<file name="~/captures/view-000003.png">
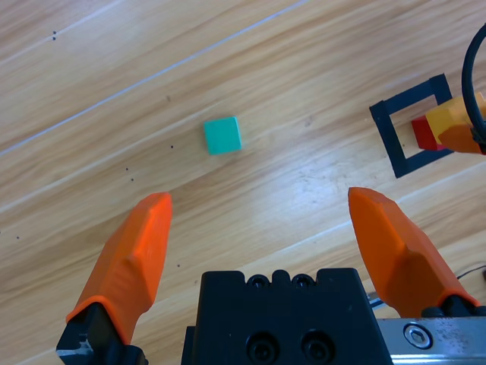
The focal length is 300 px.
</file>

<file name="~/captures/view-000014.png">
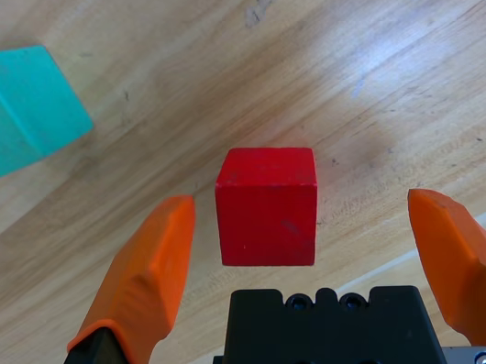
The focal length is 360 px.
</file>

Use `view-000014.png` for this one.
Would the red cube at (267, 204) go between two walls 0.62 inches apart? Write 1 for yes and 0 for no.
0
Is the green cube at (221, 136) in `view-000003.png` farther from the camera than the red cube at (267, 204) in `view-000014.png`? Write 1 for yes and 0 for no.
1
